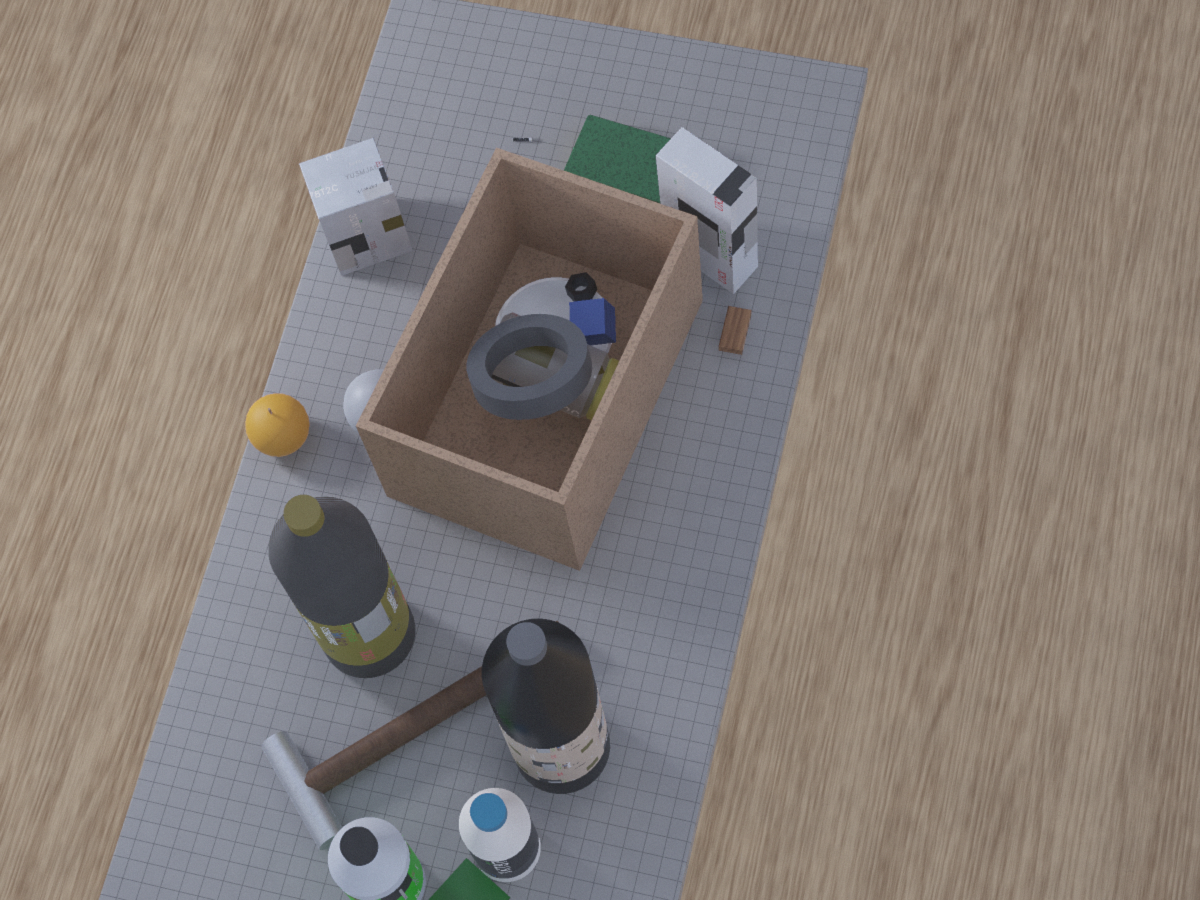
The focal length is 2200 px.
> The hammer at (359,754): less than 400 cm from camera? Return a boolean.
True
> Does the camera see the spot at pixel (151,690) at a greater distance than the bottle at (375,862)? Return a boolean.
True
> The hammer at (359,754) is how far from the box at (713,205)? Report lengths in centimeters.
59 cm.
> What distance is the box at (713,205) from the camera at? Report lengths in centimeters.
200 cm.
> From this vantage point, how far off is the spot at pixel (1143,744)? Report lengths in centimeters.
279 cm.
